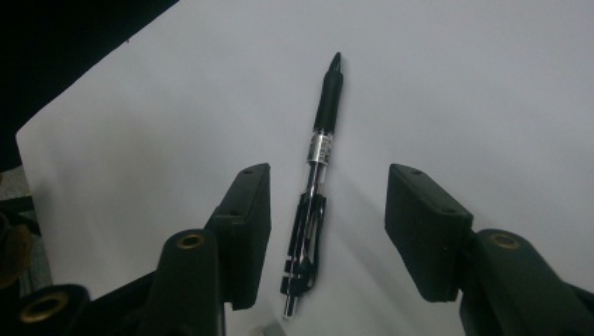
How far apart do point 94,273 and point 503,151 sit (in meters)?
0.241

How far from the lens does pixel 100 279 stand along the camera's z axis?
0.605ft

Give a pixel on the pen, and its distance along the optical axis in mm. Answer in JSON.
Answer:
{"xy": [315, 182], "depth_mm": 160}

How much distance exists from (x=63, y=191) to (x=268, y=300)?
0.578 ft

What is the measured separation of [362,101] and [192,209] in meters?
0.120

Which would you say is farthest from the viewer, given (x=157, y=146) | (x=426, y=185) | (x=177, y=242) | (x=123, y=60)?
(x=123, y=60)

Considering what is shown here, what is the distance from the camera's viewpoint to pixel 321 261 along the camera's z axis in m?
0.153

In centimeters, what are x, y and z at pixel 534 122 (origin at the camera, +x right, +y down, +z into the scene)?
(11.6, -2.2, 14.8)

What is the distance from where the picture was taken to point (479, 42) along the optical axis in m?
0.172

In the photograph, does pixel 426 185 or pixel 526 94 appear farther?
pixel 526 94

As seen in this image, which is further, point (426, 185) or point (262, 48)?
point (262, 48)

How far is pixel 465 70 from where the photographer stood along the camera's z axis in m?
0.168

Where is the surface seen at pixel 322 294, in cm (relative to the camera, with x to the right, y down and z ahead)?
(1.2, 6.1, 14.6)

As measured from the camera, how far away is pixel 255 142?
7.44 inches

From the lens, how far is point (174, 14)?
0.258 metres

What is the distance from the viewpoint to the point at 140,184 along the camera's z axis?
0.663 feet

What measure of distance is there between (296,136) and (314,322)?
101 millimetres

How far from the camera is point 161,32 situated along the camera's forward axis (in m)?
0.254
